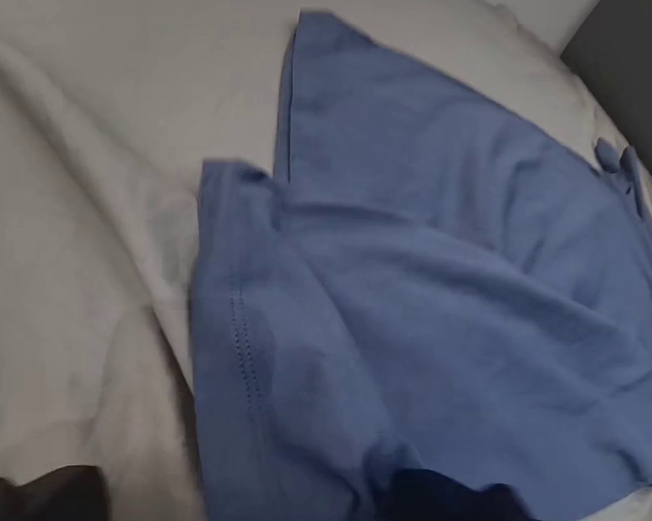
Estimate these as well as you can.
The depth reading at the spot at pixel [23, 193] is 5.0 inches.
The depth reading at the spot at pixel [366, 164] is 8.6 inches.
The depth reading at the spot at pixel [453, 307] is 7.7 inches.
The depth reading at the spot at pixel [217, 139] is 7.3 inches.
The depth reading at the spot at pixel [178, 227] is 5.8 inches.
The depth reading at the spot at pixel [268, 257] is 6.2 inches.
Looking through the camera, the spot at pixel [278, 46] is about 10.2 inches away.
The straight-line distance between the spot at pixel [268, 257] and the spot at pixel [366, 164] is 3.8 inches.
